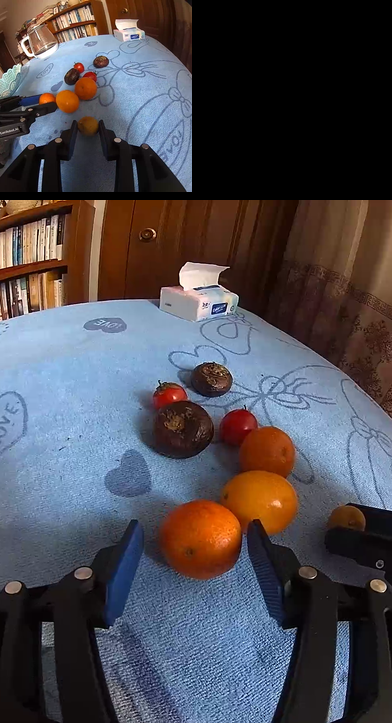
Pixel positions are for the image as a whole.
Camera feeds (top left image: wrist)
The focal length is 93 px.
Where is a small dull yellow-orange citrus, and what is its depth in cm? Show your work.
Position in the image: (88, 126)
Edges: (88, 116), (88, 136)
Apparent size = 136 - 116 = 20 px
Actual size ~ 2.5 cm
Depth = focal length * actual size / apparent size = 93 * 2.5 / 20 = 11.6 cm
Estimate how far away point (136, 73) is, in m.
0.182
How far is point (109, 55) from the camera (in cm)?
25.4
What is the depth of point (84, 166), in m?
0.097
